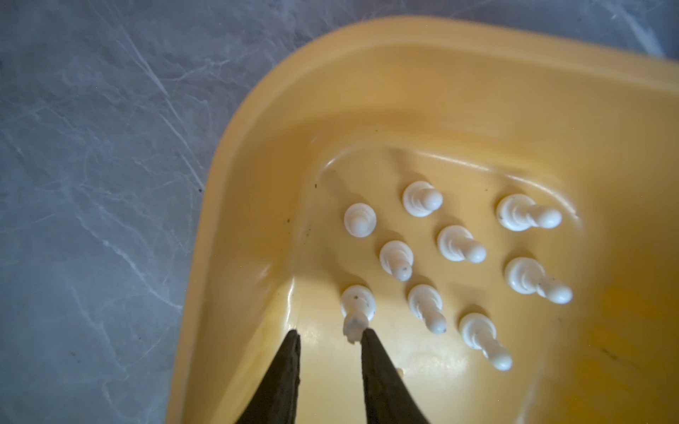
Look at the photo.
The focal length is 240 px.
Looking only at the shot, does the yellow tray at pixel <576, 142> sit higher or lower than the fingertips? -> higher
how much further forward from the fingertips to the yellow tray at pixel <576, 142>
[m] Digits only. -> 0.015
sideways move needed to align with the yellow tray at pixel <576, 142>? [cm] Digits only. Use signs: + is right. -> +8.0
